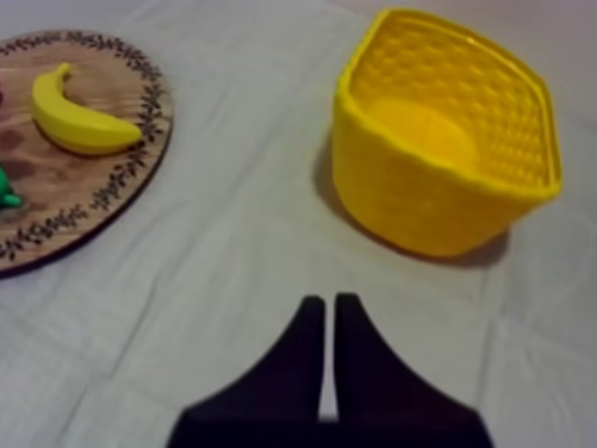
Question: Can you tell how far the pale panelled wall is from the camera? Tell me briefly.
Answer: I'd need a view that shows the pale panelled wall, and this one doesn't.

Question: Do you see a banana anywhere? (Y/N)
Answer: Y

